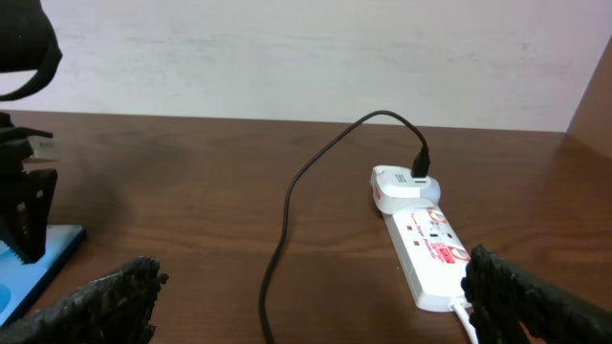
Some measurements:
Forward distance along the tool axis, fingertips to the white adaptor at [432, 253]? (in inches)
Answer:
6.5
For alignment with the white adaptor at [432, 253], is a left correction of the hand required?
Answer:
No
